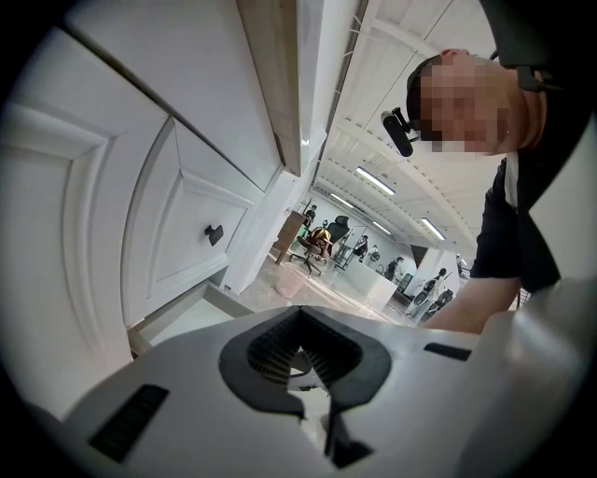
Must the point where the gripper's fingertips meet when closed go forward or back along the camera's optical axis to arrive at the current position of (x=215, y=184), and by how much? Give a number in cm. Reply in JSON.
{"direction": "forward", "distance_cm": 5.2}

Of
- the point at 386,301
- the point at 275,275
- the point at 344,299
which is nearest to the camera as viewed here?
the point at 275,275

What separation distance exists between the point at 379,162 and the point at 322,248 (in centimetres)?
271.0

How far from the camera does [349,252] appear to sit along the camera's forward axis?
208.77 inches

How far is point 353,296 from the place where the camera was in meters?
2.624

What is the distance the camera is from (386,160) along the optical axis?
9.070 feet

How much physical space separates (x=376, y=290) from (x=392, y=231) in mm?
3641

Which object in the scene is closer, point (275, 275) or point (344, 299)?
point (275, 275)

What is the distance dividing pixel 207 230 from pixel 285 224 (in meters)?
1.716

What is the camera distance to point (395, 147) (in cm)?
226.2

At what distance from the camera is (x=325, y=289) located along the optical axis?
213.2cm

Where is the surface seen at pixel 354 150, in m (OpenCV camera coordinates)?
(1.415, -2.239, 3.130)

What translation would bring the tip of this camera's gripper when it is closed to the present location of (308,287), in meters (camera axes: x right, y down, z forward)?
(0.116, 0.618, 1.781)

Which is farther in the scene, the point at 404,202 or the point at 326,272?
the point at 404,202

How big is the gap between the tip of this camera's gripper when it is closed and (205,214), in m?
0.185

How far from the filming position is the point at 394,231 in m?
5.721

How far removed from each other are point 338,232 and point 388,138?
2.167m

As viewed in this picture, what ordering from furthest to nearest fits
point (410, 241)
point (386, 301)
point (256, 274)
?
1. point (410, 241)
2. point (386, 301)
3. point (256, 274)

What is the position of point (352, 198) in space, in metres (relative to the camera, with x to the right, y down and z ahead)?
(2.242, -1.709, 5.681)

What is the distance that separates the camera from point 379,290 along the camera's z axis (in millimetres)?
3337

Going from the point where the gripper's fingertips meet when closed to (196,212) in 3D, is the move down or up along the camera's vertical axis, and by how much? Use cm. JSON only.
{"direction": "up", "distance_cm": 8.8}

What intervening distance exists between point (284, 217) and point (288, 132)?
0.837 m

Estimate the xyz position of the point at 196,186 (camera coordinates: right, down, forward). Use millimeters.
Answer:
(-115, -58, 132)

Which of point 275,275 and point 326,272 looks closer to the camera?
point 275,275

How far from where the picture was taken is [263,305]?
3.293 feet

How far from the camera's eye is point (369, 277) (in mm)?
3623

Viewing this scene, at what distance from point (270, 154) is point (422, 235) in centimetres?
717.8
